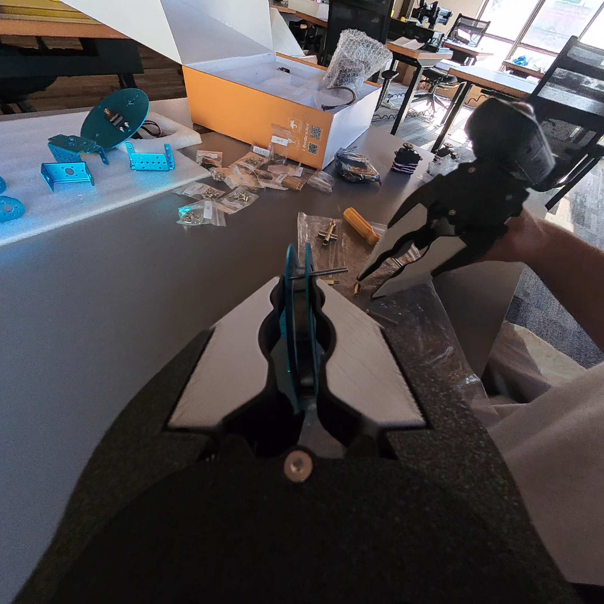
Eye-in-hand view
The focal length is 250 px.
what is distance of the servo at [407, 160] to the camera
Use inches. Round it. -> 20 in.
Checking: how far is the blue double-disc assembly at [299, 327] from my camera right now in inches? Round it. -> 5 in.
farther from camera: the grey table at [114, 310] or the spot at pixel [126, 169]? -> The spot at pixel [126, 169].
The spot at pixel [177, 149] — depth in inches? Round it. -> 17 in.
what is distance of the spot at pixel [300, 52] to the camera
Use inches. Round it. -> 101 in.
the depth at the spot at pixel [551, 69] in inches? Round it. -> 55 in.
